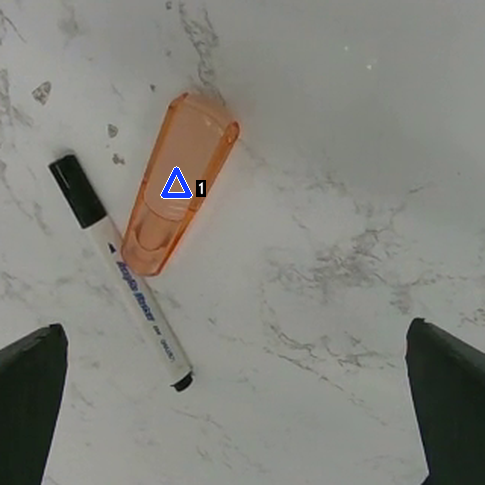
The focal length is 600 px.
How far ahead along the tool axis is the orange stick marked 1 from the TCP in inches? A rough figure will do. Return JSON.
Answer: {"result_in": 3}
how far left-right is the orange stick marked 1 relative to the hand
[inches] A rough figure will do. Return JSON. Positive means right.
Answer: {"right_in": -1}
